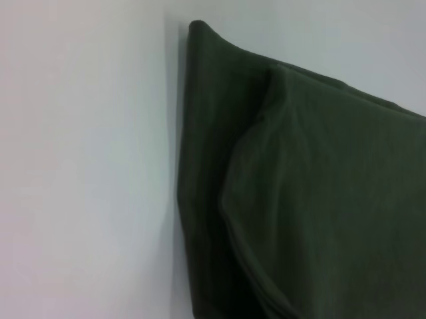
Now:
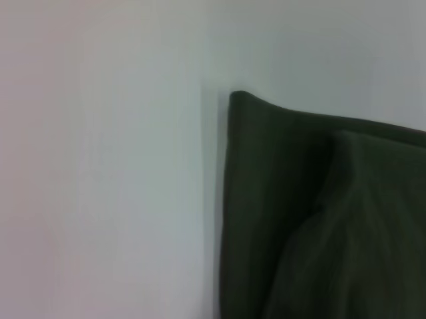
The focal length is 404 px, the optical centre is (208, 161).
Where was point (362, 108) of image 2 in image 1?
[292, 55]
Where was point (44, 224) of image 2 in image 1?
[35, 107]
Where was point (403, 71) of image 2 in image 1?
[323, 31]
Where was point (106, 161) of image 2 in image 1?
[88, 64]
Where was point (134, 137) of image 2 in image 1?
[110, 48]
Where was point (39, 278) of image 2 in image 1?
[32, 151]
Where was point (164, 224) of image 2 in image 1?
[135, 122]
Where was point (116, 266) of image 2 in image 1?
[96, 150]
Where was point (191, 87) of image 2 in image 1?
[158, 15]
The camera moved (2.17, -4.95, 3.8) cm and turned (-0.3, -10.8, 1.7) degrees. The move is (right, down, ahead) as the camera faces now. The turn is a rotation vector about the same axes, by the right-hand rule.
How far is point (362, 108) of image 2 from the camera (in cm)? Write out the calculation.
Match in image 1: (292, 55)
Lens distortion: small
Without the rotation = (292, 55) rotated by (0.3, 10.8, -1.7) degrees = (372, 43)
Shift in y = 43 - 108 = -65 px
Pixels from centre = 43 - 161 = -118 px
Depth = (focal length · move down - pixels from centre · move ahead) / shift = (404 · (-4.95) - (-118) · 3.8) / (-65) = (-1999.8 - (-448.4)) / (-65) = -1551.4 / (-65) = 23.9 cm
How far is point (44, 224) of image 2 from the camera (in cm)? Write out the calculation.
Match in image 1: (35, 107)
Lens distortion: small
Without the rotation = (35, 107) rotated by (0.3, 10.8, -1.7) degrees = (118, 112)
Shift in y = 112 - 224 = -112 px
Pixels from centre = 112 - 161 = -49 px
Depth = (focal length · move down - pixels from centre · move ahead) / shift = (404 · (-4.95) - (-49) · 3.8) / (-112) = (-1999.8 - (-186.2)) / (-112) = -1813.6 / (-112) = 16.2 cm
